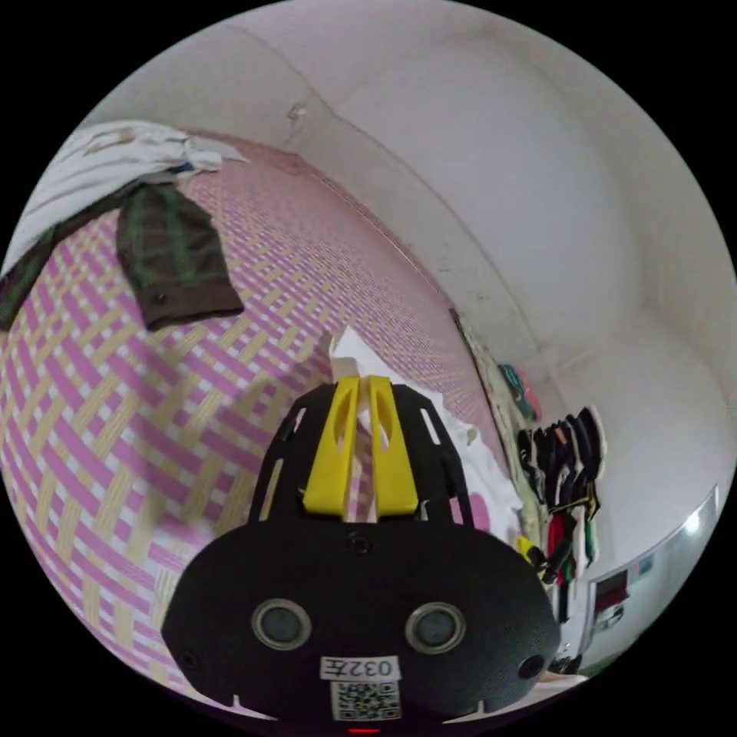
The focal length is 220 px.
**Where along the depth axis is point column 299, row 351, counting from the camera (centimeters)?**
About 24 centimeters

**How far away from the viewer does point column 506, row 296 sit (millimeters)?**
About 1422 millimeters

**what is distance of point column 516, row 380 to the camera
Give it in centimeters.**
About 166 centimeters

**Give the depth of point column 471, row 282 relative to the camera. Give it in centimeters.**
About 142 centimeters

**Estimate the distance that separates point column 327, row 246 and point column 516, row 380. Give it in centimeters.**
About 186 centimeters

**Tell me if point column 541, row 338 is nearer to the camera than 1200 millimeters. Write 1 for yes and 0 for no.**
0

